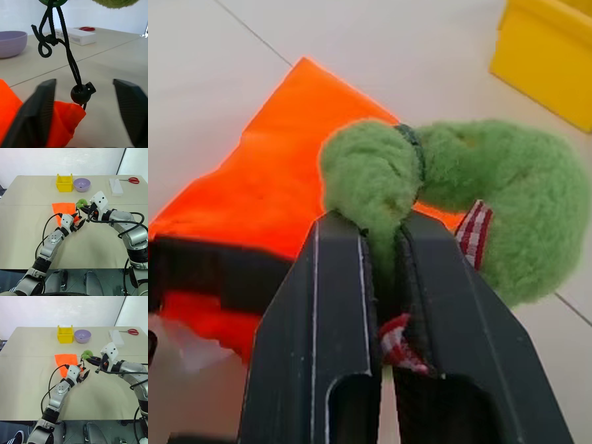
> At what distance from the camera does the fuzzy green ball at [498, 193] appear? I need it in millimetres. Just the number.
102
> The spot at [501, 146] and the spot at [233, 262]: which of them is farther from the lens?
spot at [233, 262]
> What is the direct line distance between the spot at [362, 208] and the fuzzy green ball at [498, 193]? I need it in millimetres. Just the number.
30
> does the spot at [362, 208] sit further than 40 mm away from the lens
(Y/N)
Y
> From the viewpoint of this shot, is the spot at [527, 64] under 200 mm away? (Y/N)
N
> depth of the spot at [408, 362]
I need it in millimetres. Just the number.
65
